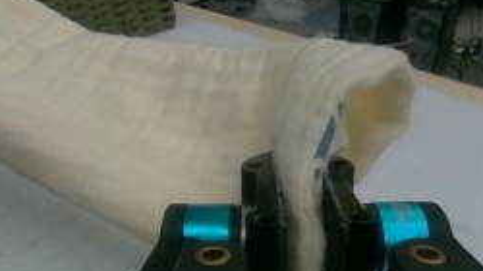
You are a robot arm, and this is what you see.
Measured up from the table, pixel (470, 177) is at 0.0 cm.
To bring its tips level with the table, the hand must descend 10.4 cm.
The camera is 17.9 cm above the table.
